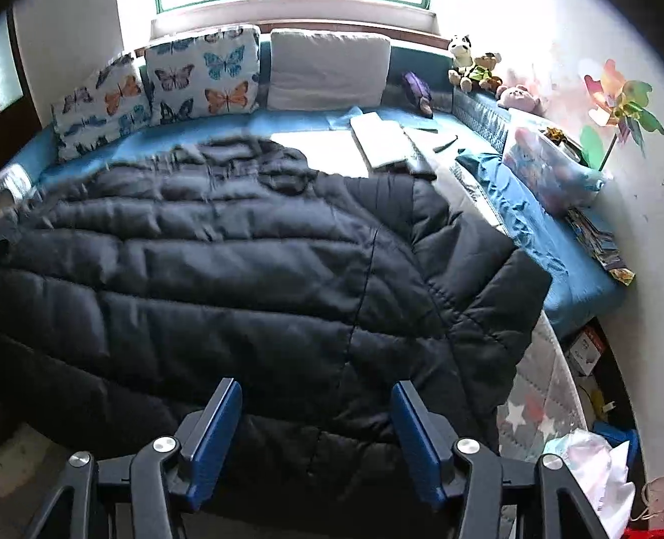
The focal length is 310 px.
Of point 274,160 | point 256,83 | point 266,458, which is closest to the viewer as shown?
point 266,458

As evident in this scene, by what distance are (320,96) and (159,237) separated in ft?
4.96

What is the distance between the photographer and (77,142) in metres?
1.09

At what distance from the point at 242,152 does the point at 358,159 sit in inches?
7.70

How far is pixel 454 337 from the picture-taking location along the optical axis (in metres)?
0.13

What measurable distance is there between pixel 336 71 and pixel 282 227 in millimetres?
1536

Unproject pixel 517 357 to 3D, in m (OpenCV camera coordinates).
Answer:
(0.093, 0.041, 0.127)

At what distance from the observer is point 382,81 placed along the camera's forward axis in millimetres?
1409

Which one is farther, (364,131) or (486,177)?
(486,177)

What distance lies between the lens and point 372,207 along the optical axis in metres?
0.18

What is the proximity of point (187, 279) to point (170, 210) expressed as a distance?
6.7cm

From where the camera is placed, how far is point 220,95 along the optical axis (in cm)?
125.3

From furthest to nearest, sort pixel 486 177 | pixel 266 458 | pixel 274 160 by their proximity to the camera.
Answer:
pixel 486 177
pixel 274 160
pixel 266 458

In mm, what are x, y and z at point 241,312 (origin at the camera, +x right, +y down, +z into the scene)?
(-39, 18, 128)

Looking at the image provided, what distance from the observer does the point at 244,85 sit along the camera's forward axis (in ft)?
4.12

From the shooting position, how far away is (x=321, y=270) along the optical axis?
0.14m

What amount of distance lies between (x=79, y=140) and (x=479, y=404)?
185.2 centimetres

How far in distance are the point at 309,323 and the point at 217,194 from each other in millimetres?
124

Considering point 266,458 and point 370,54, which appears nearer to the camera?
point 266,458

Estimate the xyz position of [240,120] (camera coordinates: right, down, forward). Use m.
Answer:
(-0.415, -0.712, 1.266)

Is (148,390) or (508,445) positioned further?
(508,445)

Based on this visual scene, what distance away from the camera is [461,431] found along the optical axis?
0.11m

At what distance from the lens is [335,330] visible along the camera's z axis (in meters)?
0.13
